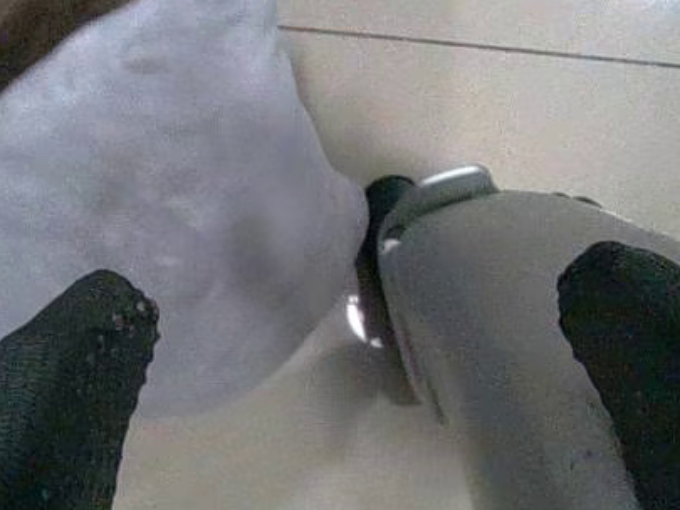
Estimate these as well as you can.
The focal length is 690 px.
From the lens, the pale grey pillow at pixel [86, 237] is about 10.1 inches away.
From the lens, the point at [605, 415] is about 4.5 inches away.
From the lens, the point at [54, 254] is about 10.1 inches away.
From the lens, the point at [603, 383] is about 3.9 inches away.
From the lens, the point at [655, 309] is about 3.4 inches away.
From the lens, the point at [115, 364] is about 3.5 inches away.
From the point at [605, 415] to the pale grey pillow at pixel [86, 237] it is 8.0 inches.
